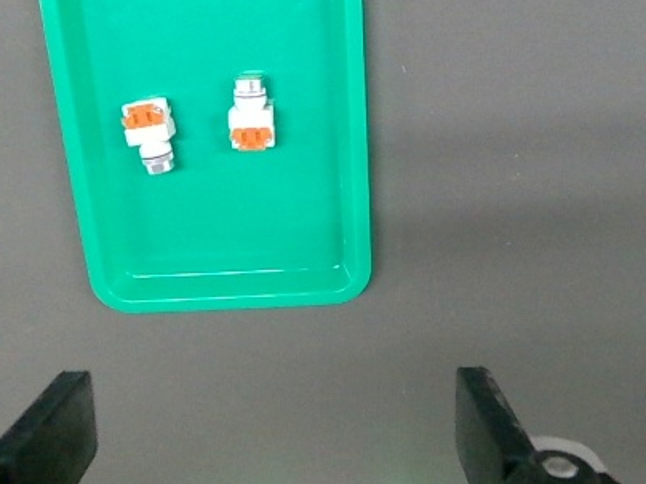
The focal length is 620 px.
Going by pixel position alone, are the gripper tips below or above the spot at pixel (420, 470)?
Above

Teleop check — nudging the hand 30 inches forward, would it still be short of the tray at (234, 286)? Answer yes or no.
No

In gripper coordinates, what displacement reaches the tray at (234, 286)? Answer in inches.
Left by 2.7 inches, down by 3.2 inches, forward by 16.7 inches

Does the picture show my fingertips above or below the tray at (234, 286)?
Below

